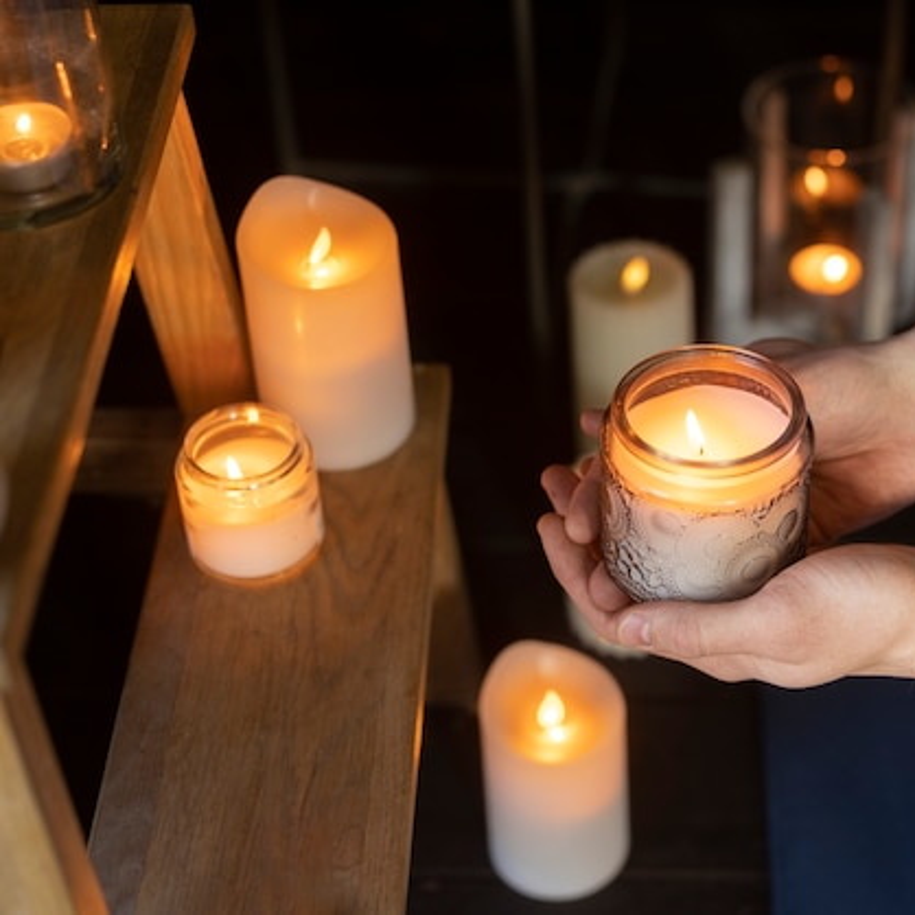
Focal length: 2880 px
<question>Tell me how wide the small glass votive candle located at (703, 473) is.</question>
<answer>0.08 metres</answer>
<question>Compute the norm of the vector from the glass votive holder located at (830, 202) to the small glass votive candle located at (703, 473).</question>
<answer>0.60 metres</answer>
